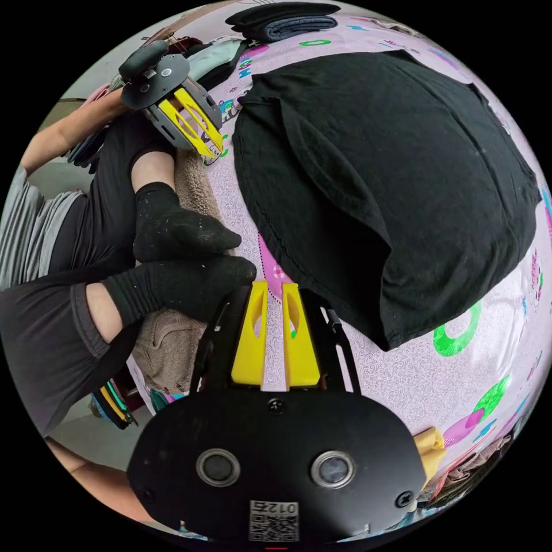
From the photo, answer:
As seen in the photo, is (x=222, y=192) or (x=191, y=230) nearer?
(x=191, y=230)

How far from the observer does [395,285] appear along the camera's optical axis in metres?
0.25

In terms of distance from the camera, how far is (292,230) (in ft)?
1.02

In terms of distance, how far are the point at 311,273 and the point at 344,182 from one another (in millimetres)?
187

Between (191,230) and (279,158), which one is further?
(279,158)

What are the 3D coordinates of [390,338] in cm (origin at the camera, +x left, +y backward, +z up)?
(-21.8, -25.2, -10.6)

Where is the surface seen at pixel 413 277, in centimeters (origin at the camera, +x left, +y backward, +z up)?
(-25.4, -23.7, 1.1)

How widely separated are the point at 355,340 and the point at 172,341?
1.903 ft

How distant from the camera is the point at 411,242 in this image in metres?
0.23

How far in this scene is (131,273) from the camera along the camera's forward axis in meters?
0.29

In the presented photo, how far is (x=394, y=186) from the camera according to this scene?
22.4 centimetres

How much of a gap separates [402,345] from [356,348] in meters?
0.10

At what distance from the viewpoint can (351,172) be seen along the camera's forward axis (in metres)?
0.24

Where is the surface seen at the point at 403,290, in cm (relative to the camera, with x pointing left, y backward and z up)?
(-23.8, -24.7, -1.4)

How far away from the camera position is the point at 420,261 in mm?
228

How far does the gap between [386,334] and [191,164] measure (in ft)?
2.03

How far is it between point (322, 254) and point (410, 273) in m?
0.17

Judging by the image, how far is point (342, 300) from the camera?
0.29 metres

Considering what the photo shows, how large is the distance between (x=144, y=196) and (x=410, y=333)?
718 millimetres

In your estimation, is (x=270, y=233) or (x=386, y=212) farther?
(x=270, y=233)

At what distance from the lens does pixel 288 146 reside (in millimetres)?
285
